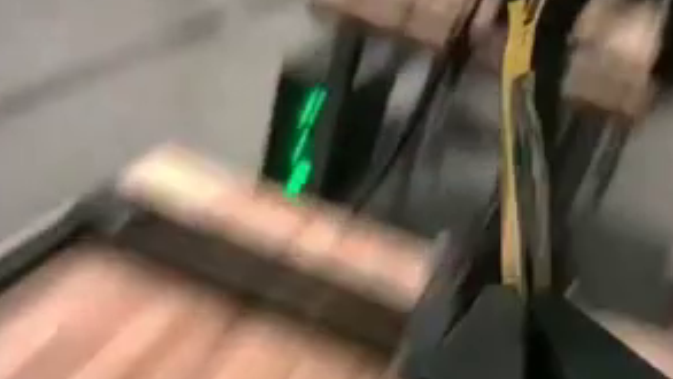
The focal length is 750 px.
what is distance of point column 474, row 127 to the camera
(Unit: m)
About 2.69 m
what is distance of point column 488, row 256 to the camera
(Unit: m)
About 0.57 m
what is distance of point column 125, row 212 to the camera
(Unit: m)
About 0.73 m
what is distance of point column 14, row 24 to the camera
(Unit: m)
About 3.21 m
what is distance of point column 644, row 191 to the camera
(Unit: m)
About 2.89 m
what is distance of point column 377, row 37 to the camera
(Unit: m)
About 1.62 m
